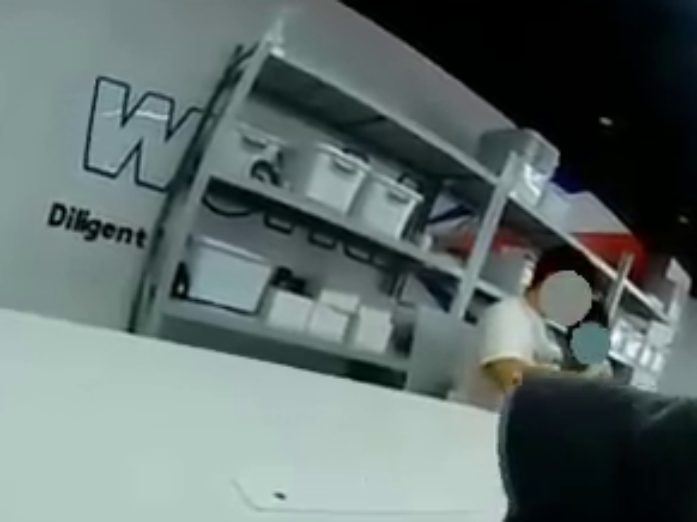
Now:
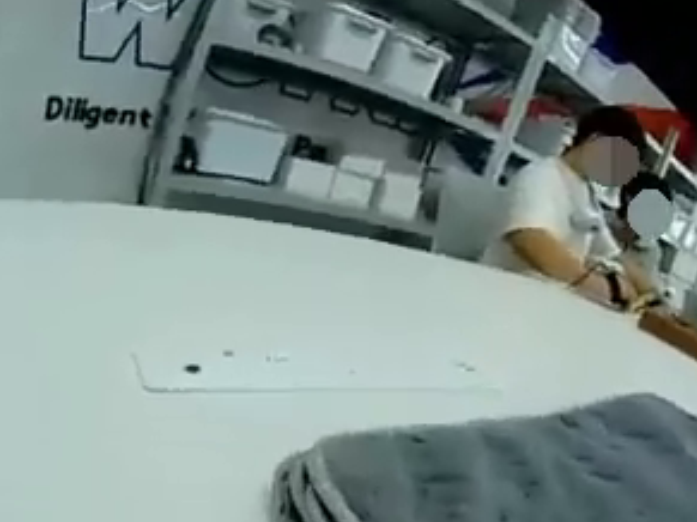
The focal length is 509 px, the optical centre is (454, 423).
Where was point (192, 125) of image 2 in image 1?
[188, 253]
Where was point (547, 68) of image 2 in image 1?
[509, 204]
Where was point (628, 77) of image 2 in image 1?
[583, 205]
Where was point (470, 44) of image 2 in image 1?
[439, 181]
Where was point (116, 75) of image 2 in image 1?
[116, 191]
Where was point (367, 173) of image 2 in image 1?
[343, 308]
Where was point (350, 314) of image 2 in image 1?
[366, 456]
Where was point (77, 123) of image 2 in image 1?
[78, 233]
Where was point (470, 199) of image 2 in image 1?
[441, 335]
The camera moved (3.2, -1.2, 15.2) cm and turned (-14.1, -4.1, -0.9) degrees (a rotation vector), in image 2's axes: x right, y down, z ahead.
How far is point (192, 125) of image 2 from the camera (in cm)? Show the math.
Same point in image 1: (188, 253)
Lens distortion: too large to triangulate
Estimated depth ≈ 164.2 cm
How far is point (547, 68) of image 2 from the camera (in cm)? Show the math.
Same point in image 1: (509, 204)
Lens distortion: too large to triangulate
Estimated depth ≈ 223.8 cm
